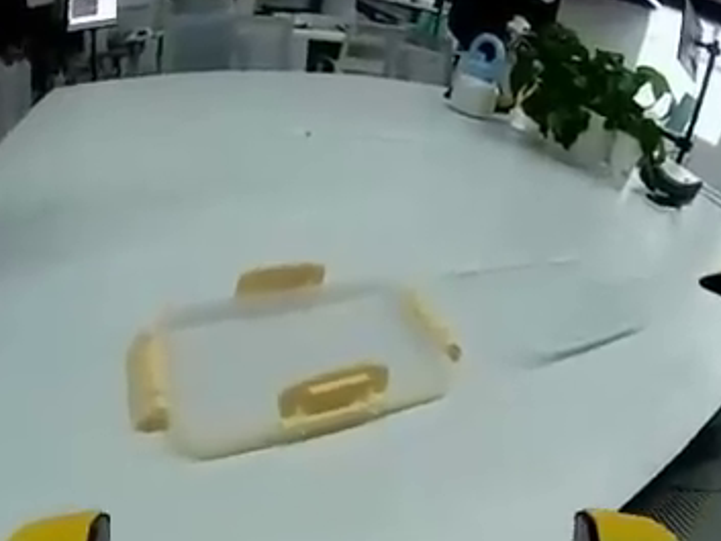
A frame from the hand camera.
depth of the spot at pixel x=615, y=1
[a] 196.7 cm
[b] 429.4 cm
[b] 429.4 cm
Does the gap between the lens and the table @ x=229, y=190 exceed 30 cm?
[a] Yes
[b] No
[a] Yes
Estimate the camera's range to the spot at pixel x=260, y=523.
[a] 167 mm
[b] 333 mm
[a] 167 mm
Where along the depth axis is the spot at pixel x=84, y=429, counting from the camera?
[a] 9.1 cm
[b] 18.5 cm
[b] 18.5 cm
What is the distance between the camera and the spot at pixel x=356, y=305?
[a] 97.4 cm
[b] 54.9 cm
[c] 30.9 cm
[c] 30.9 cm
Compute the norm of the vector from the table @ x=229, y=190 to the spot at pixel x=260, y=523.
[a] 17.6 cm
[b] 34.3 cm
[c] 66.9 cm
[b] 34.3 cm
